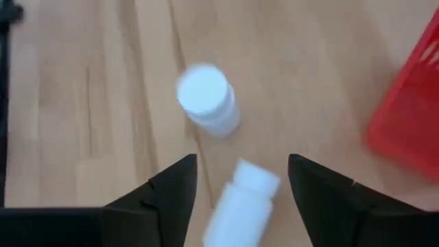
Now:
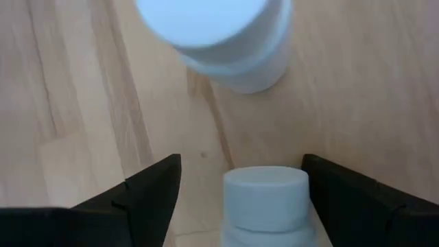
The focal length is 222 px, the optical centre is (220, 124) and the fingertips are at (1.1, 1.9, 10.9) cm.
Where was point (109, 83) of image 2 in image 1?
[136, 125]
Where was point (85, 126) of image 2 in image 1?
[114, 150]
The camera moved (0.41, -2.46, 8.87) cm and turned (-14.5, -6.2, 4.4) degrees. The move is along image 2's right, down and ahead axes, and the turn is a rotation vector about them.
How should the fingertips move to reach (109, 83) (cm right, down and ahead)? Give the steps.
Match in image 1: (136, 125)
Lens distortion: small
Without the rotation = (136, 125) rotated by (14.5, 6.2, -4.4) degrees = (159, 74)
Parallax in x = 159 − 109 = 50 px
Pixels from centre = 159 − 220 = -61 px
Depth = (focal length × move right − pixels from centre × move ahead) / parallax = (222 × 0.41 − (-61) × 8.87) / 50 = (91.02 − (-541.07)) / 50 = 632.09 / 50 = 12.6 cm
Right of the camera = (x − centre x) × depth / focal length = (109 − 220) × 12.6 / 222 = -6.3 cm
Down from the camera = (y − centre y) × depth / focal length = (83 − 124) × 12.6 / 222 = -2.3 cm
Offset = (right, down, depth) − fingertips = (-6.3, -2.3, 12.6) − (1.1, 1.9, 10.9) = (-7.4, -4.2, 1.7) cm
Between the fingers? no
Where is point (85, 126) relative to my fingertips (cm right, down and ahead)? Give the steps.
Match in image 1: (114, 150)
Lens distortion: small
Without the rotation = (114, 150) rotated by (14.5, 6.2, -4.4) degrees = (142, 100)
Parallax in x = 142 − 85 = 57 px
Pixels from centre = 142 − 220 = -78 px
Depth = (focal length × move right − pixels from centre × move ahead) / parallax = (222 × 0.41 − (-78) × 8.87) / 57 = (91.02 − (-691.86)) / 57 = 782.88 / 57 = 13.7 cm
Right of the camera = (x − centre x) × depth / focal length = (85 − 220) × 13.7 / 222 = -8.3 cm
Down from the camera = (y − centre y) × depth / focal length = (126 − 124) × 13.7 / 222 = 0.1 cm
Offset = (right, down, depth) − fingertips = (-8.3, 0.1, 13.7) − (1.1, 1.9, 10.9) = (-9.4, -1.8, 2.8) cm
Between the fingers? no
